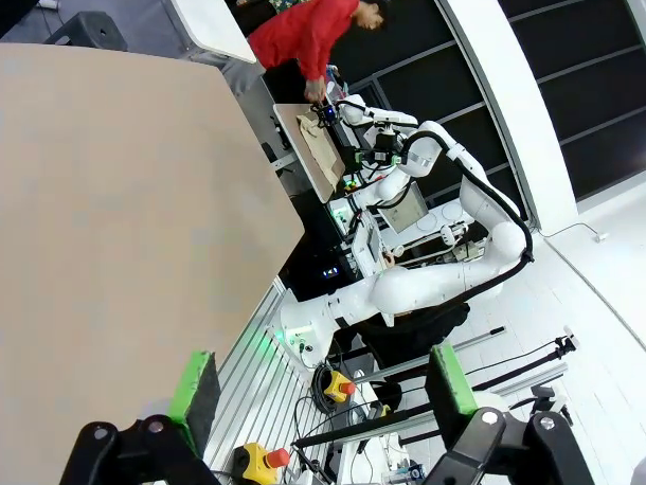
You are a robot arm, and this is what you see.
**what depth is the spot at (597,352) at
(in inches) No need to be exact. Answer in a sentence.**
From where the picture was taken, the spot at (597,352) is about 97 in away.

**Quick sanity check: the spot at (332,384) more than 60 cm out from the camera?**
Yes

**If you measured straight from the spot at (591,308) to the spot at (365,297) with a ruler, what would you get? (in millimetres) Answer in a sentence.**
Measured in 3D, the distance from the spot at (591,308) to the spot at (365,297) is 3056 mm.

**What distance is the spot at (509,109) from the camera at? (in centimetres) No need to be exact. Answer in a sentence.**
The distance between the lens and the spot at (509,109) is 392 cm.

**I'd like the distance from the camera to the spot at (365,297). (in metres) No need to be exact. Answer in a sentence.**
From the lens, the spot at (365,297) is about 1.03 m away.

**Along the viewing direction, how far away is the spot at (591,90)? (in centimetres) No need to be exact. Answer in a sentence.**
Seen from the camera, the spot at (591,90) lies at a depth of 366 cm.

